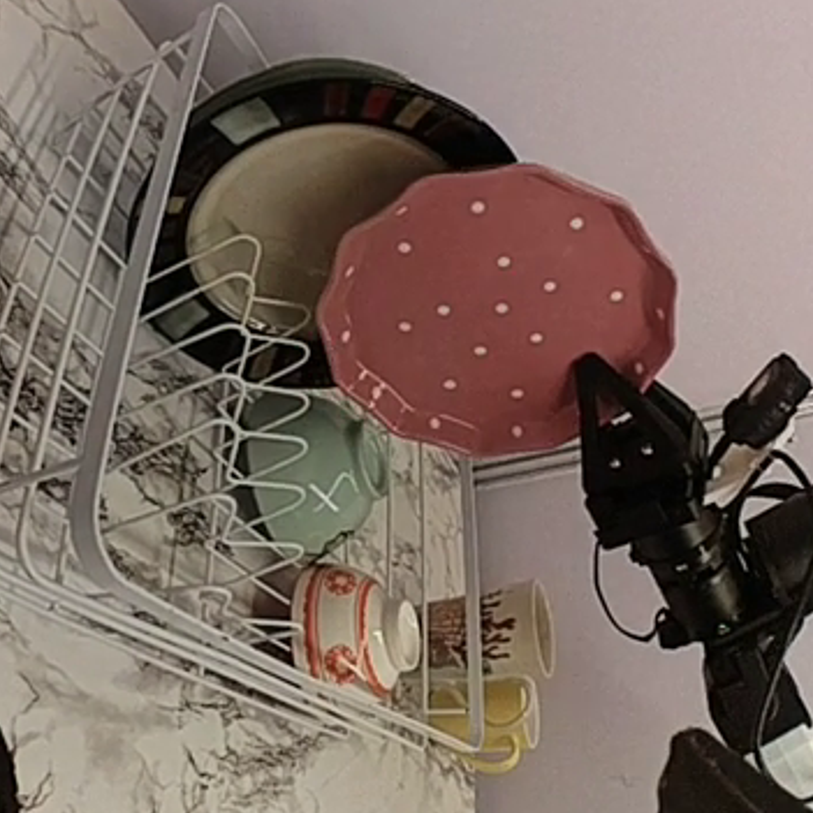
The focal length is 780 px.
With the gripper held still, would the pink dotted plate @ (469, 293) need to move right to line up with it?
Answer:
no
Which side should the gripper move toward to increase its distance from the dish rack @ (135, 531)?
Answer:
right
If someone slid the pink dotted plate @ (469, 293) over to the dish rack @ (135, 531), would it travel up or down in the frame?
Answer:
down
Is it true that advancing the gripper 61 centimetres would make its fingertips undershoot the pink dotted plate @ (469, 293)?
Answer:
no
